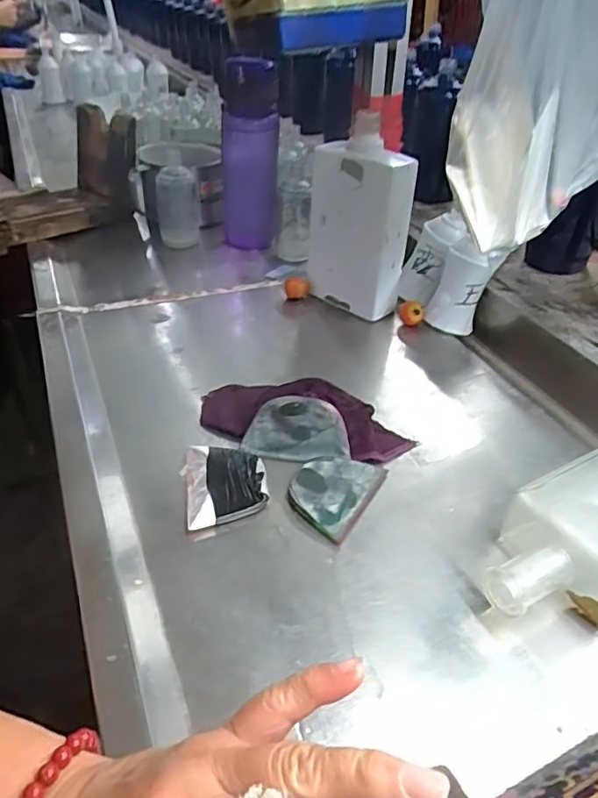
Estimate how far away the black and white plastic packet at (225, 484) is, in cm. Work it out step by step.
Endpoints: (185, 490), (268, 490)
True size ≈ 6.4 cm
Apparent size = 268 - 185 = 83 px
Focal length ≈ 590 px
Distance from the camera = focal length · true size / apparent size = 590 · 6.4 / 83 = 45.5 cm
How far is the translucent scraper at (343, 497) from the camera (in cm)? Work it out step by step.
Endpoints: (380, 466), (328, 541)
True size ≈ 6.9 cm
Apparent size = √((380 - 328)² + (541 - 466)²) = 91 px
Distance from the camera = focal length · true size / apparent size = 590 · 6.9 / 91 = 44.7 cm
